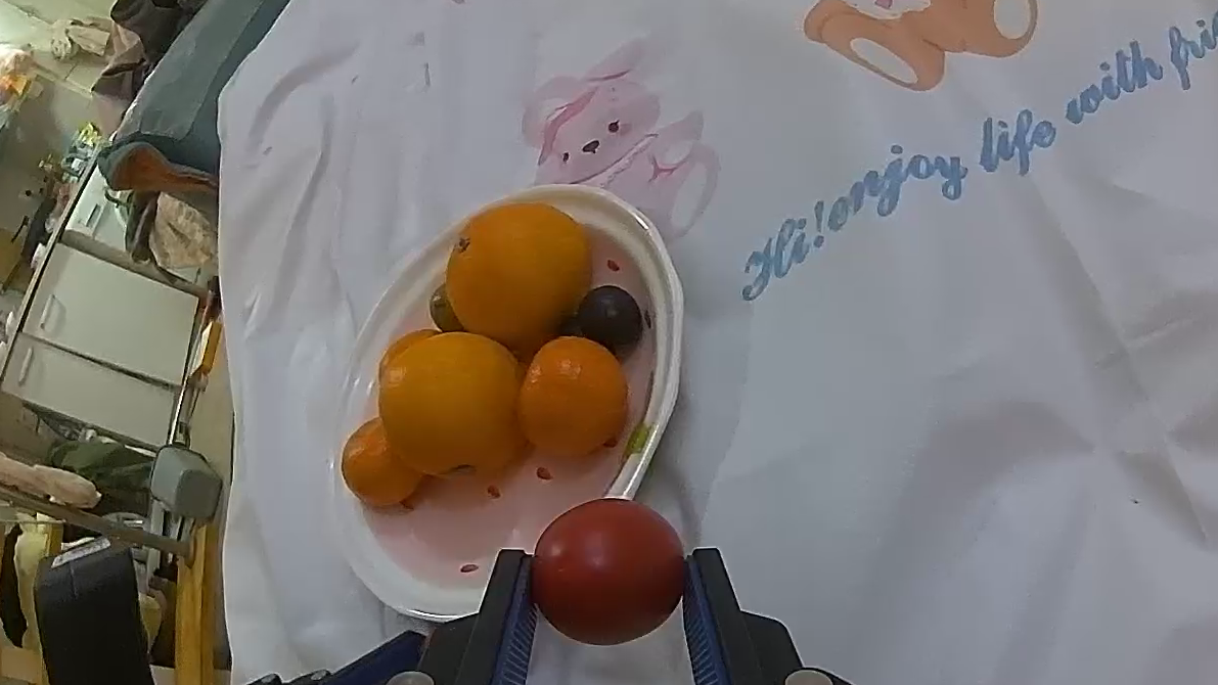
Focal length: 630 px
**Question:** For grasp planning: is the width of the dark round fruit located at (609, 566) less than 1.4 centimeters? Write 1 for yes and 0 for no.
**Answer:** 0

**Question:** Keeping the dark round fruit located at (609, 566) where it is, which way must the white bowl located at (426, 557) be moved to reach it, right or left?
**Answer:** right

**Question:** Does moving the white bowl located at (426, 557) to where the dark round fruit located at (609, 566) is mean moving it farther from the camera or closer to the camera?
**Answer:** closer

